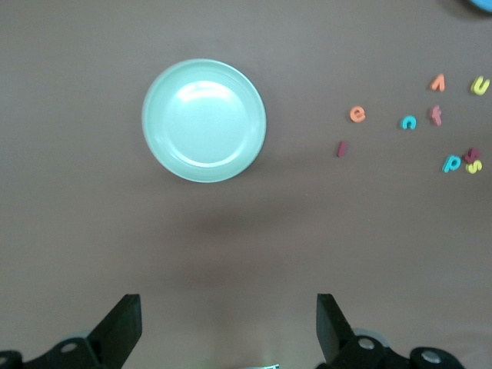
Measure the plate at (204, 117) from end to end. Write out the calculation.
True size ≈ 19.9 cm
Edge pixels: (142, 120), (265, 120)
Apparent size = 265 - 142 = 123 px
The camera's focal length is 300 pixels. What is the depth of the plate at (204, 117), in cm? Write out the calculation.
Depth = focal length × true size / apparent size = 300 × 19.9 / 123 = 48.5 cm
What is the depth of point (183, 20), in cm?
46.6
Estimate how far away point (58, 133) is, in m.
0.501
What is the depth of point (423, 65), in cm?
50.3
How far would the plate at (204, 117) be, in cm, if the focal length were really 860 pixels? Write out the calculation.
Depth = focal length × true size / apparent size = 860 × 19.9 / 123 = 139.1 cm
